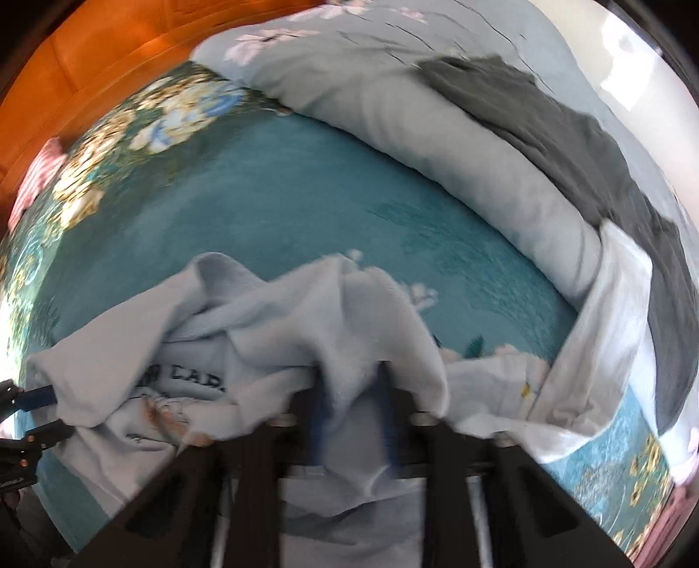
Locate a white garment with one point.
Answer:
(611, 327)

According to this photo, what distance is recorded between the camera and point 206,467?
54mm

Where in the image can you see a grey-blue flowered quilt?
(415, 109)

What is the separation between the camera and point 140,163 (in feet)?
0.751

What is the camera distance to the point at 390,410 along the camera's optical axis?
85 mm

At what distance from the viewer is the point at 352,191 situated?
0.203 metres

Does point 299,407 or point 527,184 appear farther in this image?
point 527,184

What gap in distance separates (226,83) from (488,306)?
450 mm

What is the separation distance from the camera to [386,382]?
0.102m

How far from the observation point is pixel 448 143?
0.177 m

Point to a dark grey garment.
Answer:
[568, 131]

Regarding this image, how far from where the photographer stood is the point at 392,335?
119 millimetres

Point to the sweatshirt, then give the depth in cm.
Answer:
(262, 332), 11.9 cm

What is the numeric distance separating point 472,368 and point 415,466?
0.089 m

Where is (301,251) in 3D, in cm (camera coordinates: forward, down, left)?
(18.3, -3.1, 3.4)

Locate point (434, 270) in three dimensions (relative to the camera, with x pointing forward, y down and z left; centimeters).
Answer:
(17.9, -1.8, -5.7)

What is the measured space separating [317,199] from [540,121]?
24.0cm

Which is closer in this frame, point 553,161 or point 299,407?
point 299,407

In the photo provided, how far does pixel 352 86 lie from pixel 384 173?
0.312 ft

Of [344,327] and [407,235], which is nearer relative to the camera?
[344,327]

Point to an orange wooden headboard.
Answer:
(109, 56)

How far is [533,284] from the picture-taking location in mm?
176
